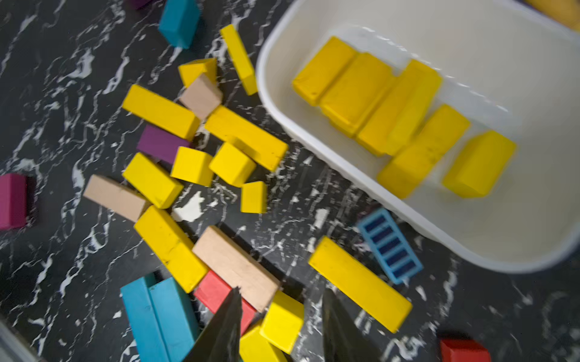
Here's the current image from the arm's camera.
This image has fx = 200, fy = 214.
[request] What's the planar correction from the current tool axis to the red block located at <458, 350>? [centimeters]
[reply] right 14.6 cm, then down 10.2 cm
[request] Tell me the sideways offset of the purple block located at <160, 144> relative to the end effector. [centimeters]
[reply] left 13.5 cm
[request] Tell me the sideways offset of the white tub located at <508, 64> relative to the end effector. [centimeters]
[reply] right 18.9 cm
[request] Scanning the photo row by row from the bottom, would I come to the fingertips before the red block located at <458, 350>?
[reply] no
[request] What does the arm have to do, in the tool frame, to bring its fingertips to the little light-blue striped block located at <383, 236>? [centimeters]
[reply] right 9.3 cm, then down 3.6 cm, then forward 8.4 cm
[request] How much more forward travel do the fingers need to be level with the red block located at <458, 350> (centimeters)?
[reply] about 3.1 cm
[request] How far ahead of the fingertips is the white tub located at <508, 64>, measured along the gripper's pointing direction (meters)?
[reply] about 0.133 m
